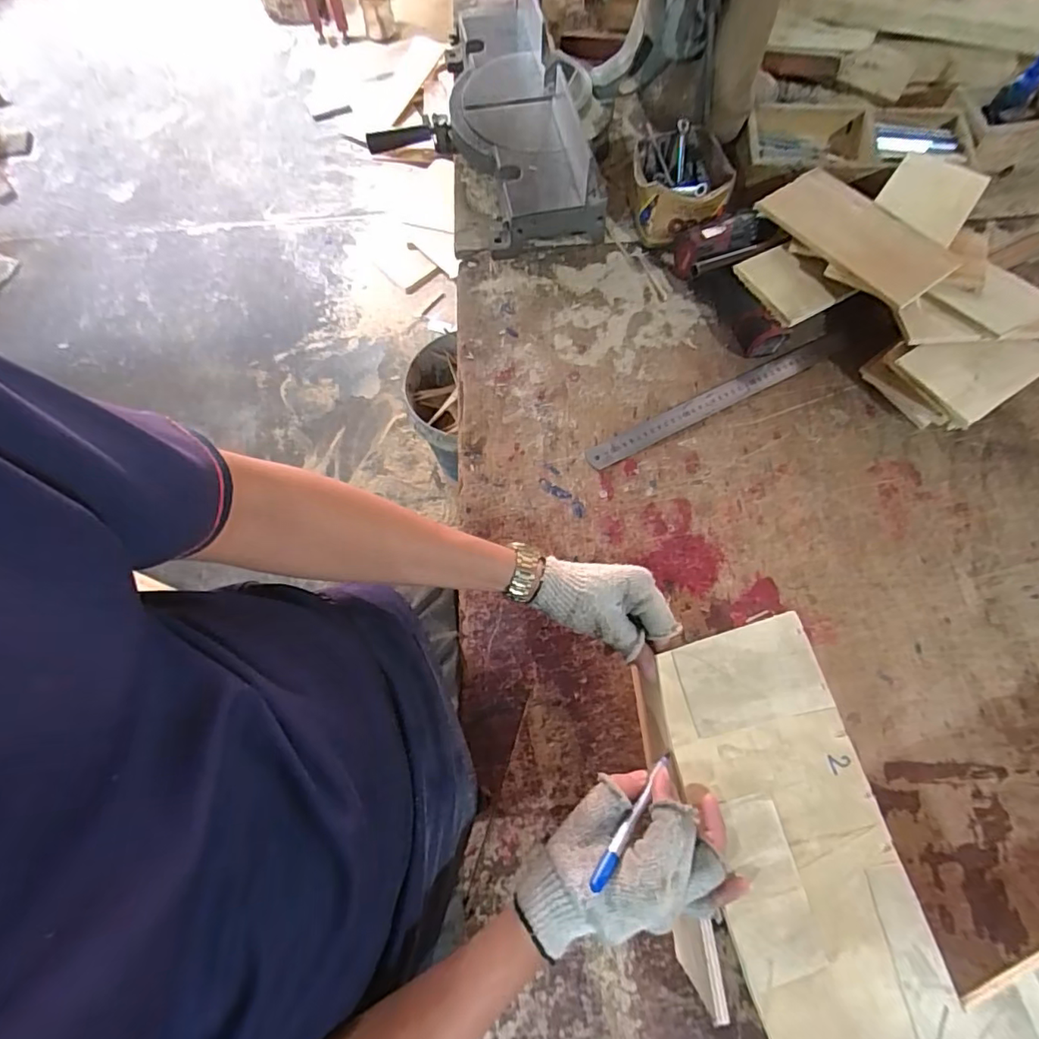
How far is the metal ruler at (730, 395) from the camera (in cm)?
68.2
